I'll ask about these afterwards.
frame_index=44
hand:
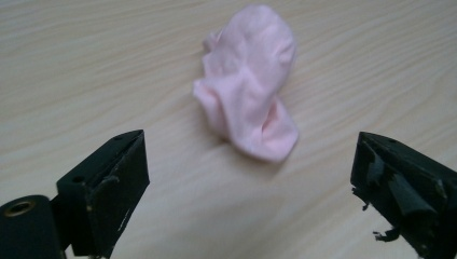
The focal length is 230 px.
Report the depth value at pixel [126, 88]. 227mm
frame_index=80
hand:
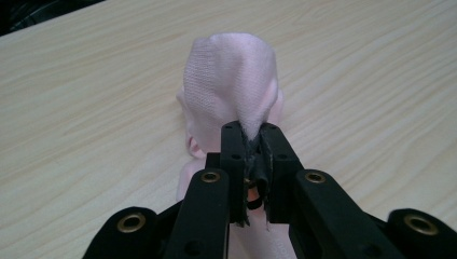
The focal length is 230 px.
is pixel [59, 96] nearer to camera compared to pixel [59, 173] Nope
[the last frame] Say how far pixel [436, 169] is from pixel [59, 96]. 323mm
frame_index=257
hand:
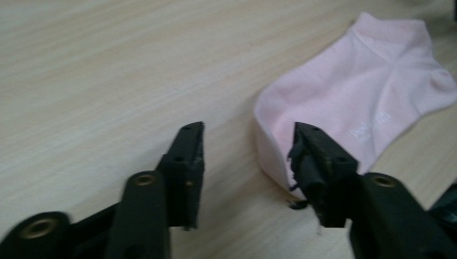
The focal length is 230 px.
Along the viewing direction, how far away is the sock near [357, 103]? 161mm
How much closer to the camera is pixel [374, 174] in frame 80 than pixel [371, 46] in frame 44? 84mm
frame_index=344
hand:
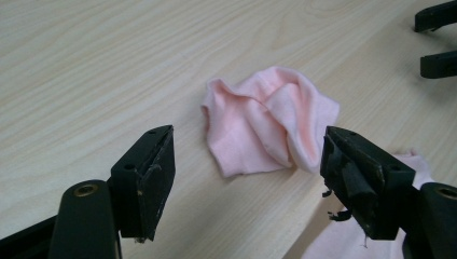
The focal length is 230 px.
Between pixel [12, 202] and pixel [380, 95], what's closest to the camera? Pixel [12, 202]
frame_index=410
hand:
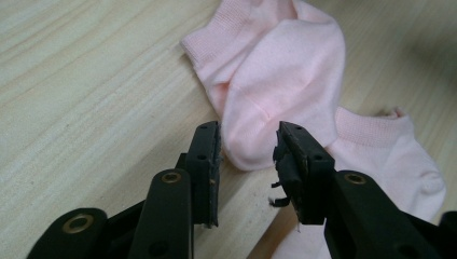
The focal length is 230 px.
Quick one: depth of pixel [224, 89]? 126mm
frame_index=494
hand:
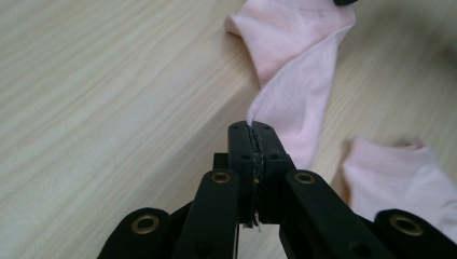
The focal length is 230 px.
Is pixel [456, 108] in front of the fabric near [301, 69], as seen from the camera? Nope
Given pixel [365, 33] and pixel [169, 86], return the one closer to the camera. Pixel [169, 86]
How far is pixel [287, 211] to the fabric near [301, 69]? 82mm
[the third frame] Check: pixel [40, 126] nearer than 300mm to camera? Yep
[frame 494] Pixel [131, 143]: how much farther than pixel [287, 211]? 69mm
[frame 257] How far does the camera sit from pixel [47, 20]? 150mm
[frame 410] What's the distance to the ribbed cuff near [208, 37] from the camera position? 142mm
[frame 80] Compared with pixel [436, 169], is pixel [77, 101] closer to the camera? Nope
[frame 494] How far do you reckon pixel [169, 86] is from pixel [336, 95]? 123mm
